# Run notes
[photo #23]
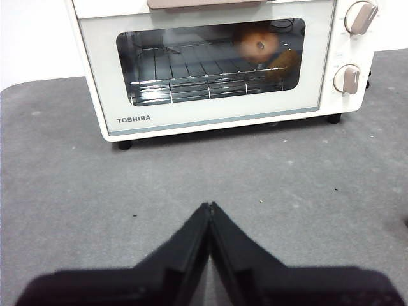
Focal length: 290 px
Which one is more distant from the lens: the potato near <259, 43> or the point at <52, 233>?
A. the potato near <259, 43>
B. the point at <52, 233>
A.
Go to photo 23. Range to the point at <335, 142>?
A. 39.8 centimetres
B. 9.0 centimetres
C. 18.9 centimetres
A.
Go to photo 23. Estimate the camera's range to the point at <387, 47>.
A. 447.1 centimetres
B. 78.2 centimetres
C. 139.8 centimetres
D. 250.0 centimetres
B.
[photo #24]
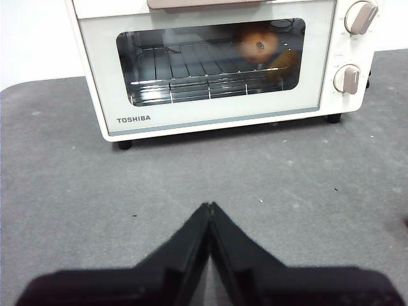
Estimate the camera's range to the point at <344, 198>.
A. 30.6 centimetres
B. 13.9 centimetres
A.
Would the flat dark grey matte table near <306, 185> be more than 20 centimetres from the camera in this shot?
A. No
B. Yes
B.
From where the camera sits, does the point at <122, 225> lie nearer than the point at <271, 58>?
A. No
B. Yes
B.
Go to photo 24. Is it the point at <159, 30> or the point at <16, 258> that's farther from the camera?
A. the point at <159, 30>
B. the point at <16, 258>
A.
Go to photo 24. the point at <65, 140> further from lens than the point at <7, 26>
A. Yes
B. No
B.
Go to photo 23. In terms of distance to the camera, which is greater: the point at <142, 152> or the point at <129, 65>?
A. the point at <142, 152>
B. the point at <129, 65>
A.
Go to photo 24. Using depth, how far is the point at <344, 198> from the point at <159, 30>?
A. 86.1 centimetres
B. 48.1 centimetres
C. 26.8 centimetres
C.
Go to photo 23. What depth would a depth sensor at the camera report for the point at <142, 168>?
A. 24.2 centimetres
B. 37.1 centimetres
B.
